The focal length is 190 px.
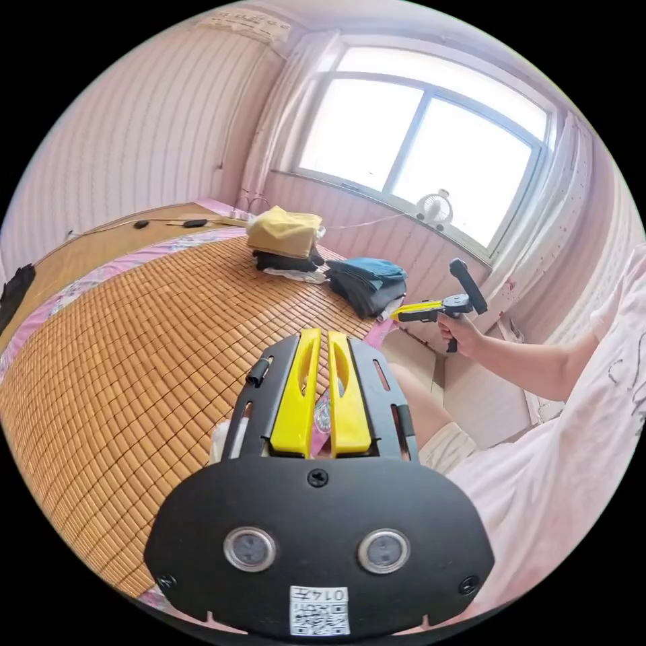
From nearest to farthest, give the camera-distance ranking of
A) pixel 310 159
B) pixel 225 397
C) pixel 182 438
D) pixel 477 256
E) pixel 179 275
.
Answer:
pixel 182 438 < pixel 225 397 < pixel 179 275 < pixel 477 256 < pixel 310 159

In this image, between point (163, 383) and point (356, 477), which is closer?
point (356, 477)

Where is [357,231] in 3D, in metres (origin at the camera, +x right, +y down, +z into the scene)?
(0.243, -0.729, 1.282)

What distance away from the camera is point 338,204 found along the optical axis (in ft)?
4.092

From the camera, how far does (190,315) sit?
0.925ft

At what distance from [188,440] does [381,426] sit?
214mm

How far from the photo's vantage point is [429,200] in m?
0.946

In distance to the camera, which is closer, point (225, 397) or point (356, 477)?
point (356, 477)

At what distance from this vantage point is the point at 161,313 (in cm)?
26.4

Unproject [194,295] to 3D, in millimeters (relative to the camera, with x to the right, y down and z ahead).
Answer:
(-258, -67, 318)

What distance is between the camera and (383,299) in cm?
43.0

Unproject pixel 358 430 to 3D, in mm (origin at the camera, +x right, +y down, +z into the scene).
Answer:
(13, 38, 65)

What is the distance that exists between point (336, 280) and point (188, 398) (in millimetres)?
387

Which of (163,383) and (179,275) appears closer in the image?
(163,383)

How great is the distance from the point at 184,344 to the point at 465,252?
143.3 centimetres

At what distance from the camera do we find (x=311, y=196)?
1.300 m

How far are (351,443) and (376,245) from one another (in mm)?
1419

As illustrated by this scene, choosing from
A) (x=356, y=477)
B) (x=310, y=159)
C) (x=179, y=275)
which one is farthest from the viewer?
(x=310, y=159)

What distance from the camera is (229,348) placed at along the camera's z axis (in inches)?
10.38

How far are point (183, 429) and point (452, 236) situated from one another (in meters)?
1.463

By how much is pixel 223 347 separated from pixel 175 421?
0.128m

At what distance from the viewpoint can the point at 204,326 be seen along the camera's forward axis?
0.909 feet

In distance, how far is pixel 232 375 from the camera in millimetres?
235
